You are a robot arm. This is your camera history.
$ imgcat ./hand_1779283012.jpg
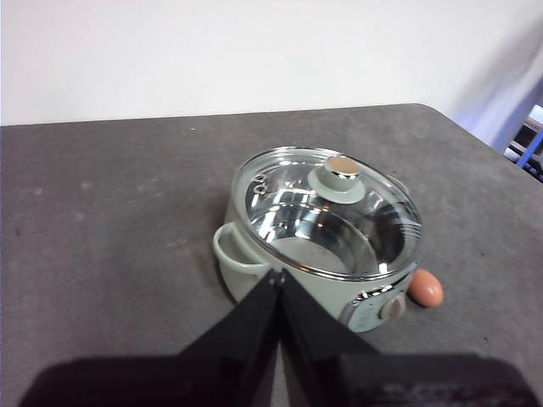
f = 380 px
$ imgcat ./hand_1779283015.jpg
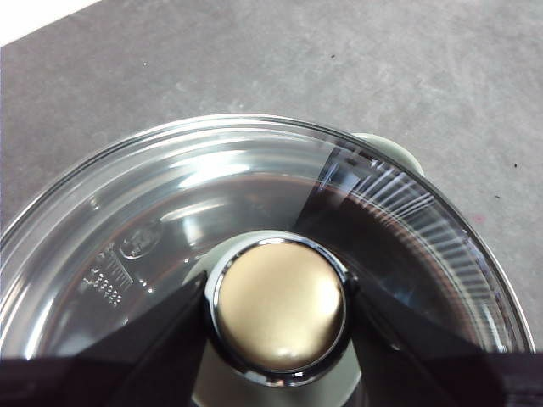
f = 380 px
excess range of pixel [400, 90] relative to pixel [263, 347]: 35.8 cm
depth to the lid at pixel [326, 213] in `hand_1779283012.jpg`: 57.0 cm
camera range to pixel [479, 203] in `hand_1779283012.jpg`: 78.9 cm
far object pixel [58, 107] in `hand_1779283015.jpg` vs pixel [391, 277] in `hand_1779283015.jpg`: Pixel [58, 107] in `hand_1779283015.jpg`
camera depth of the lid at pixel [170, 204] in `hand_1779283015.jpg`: 19.1 cm
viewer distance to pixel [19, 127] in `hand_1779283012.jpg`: 67.7 cm
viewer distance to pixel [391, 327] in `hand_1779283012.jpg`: 51.7 cm
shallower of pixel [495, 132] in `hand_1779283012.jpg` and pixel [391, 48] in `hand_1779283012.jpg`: Pixel [391, 48] in `hand_1779283012.jpg`
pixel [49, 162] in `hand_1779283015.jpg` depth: 37.1 cm
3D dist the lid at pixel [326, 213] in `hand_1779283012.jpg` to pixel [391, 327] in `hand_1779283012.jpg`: 17.9 cm
